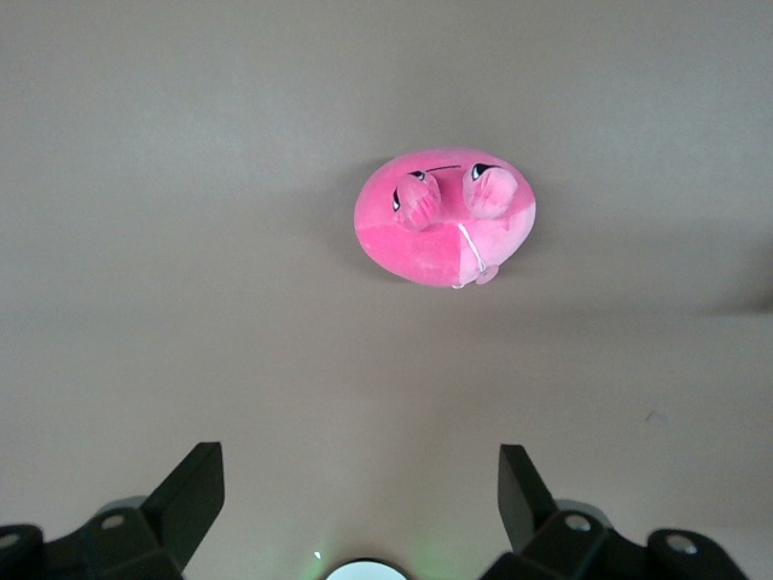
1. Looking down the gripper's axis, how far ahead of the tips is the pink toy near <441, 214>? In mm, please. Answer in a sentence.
The fingertips would come level with the pink toy near <441, 214> after a forward move of 279 mm.
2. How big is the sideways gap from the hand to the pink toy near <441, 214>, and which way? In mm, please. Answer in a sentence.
The left/right displacement of the pink toy near <441, 214> relative to the tool tip is 57 mm right.
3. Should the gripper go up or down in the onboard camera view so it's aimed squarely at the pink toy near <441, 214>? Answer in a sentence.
In image space, the end effector points at the pink toy near <441, 214> after moving up.
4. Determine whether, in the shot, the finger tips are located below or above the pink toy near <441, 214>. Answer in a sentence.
The finger tips appear below the pink toy near <441, 214> in the shot.
